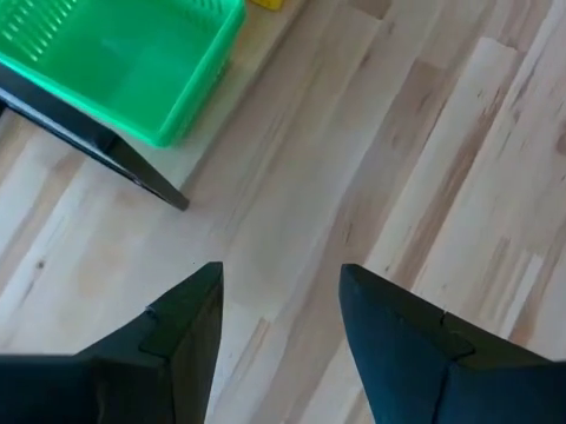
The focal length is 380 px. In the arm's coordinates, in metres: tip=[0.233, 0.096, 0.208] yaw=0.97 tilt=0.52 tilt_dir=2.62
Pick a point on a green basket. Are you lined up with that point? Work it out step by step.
Green basket: pixel (126, 57)
Where the gripper would land: (279, 282)
Gap right in the picture ~ -0.121 m
Gap up in the picture ~ 0.182 m
Picture right, in the arm's axes = (cos(yaw), sin(yaw)) = (cos(0.97), sin(0.97)) = (0.565, 0.825)
Picture up, in the arm's axes = (-sin(yaw), cos(yaw)) = (-0.825, 0.565)
Move = gap right * picture right + gap up * picture up = -0.121 * (0.565, 0.825) + 0.182 * (-0.825, 0.565) = (-0.219, 0.003) m
Goal = tip + move = (0.233, 0.096) + (-0.219, 0.003) = (0.014, 0.099) m
Distance to move = sqrt((-0.219)**2 + 0.003**2) = 0.219 m
Lined up (within 0.02 m)? 0.219 >= 0.02, so no
